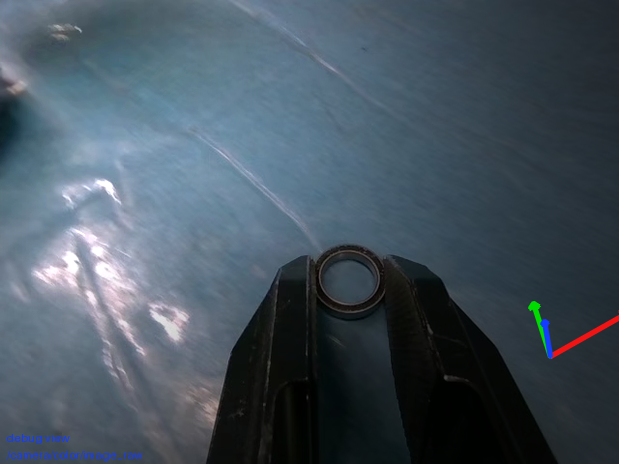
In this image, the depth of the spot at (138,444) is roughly 8.9 cm.
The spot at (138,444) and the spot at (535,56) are 20.2 cm apart.
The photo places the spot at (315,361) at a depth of 6.6 cm.
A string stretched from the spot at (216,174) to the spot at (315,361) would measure 8.3 cm.
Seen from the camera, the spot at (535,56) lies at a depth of 16.4 cm.
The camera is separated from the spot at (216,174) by 12.9 cm.
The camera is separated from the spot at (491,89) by 15.2 cm.
